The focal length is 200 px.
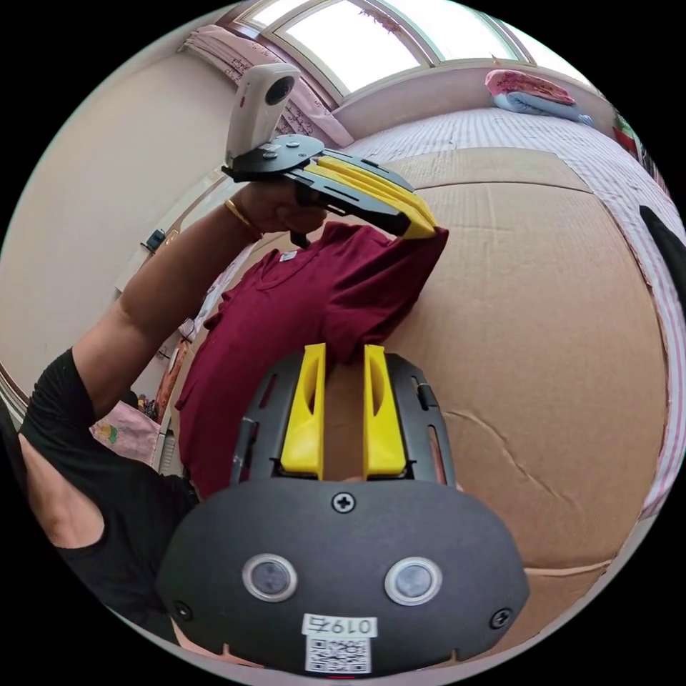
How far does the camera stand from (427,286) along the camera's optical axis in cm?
22.7

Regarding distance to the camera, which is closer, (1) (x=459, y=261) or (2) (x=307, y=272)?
(1) (x=459, y=261)

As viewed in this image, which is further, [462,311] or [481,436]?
[462,311]

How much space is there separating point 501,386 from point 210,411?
1.568ft

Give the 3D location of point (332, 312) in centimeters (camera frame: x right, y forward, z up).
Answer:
(-1.2, 26.9, 4.6)

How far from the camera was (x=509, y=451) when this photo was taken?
111 millimetres

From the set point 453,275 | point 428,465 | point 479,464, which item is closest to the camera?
point 428,465

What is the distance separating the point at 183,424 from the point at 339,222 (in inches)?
24.76

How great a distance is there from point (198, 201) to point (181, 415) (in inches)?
64.69

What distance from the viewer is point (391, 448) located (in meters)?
0.064

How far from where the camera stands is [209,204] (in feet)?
3.828

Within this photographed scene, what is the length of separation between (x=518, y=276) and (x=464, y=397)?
0.149 m

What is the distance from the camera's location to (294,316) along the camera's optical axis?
0.340 m

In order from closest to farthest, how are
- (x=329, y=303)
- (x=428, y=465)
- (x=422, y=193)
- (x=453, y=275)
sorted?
(x=428, y=465)
(x=453, y=275)
(x=329, y=303)
(x=422, y=193)

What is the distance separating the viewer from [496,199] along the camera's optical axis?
0.222m

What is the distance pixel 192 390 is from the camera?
0.455 meters

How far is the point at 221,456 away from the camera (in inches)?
11.35

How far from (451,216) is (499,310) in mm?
201

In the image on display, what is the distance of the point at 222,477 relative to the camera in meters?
0.268

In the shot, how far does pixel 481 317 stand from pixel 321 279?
0.860 feet

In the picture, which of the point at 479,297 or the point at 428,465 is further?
the point at 479,297

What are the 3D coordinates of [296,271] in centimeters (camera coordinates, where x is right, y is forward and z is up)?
(-9.8, 41.7, 16.3)

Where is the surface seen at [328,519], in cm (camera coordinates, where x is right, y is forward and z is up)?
(-0.3, 4.0, -4.4)
